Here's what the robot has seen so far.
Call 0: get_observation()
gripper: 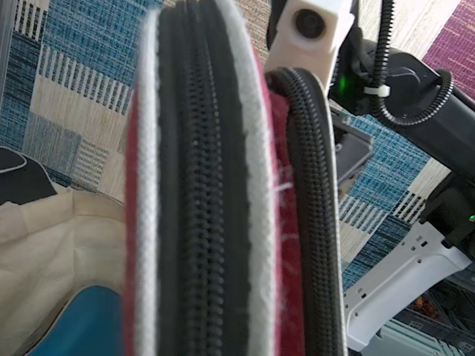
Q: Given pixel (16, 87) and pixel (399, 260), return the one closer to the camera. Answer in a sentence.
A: Pixel (399, 260) is closer to the camera.
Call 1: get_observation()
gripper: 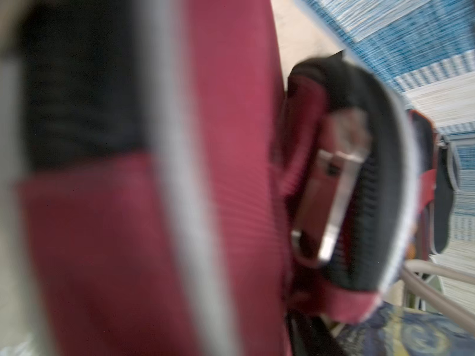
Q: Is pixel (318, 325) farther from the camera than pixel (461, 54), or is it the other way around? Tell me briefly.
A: pixel (461, 54)
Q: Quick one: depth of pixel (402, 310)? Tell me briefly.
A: Close to 0.228 metres.
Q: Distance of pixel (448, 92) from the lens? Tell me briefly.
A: About 0.398 metres from the camera.
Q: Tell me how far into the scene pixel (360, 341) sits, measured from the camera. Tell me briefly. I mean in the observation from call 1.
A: Roughly 0.199 metres.
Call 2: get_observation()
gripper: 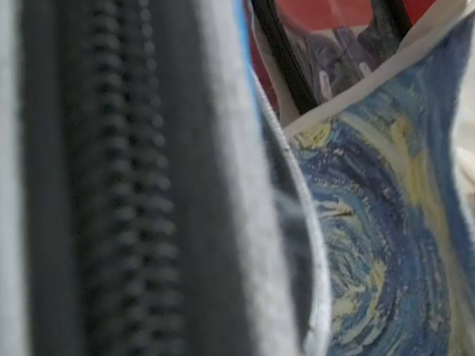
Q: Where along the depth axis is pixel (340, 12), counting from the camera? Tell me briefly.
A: 0.546 metres, roughly.
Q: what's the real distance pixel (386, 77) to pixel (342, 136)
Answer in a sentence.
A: My estimate is 0.045 metres.
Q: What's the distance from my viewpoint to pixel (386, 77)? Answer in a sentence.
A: I'd say 0.247 metres.
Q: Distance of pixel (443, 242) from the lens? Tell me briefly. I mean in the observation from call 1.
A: Close to 0.452 metres.
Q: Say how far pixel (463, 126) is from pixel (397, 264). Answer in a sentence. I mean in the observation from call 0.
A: They're about 0.207 metres apart.
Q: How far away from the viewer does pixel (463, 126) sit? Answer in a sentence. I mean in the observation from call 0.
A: It's roughly 0.401 metres from the lens.
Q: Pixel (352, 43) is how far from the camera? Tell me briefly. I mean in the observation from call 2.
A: Estimated at 0.534 metres.
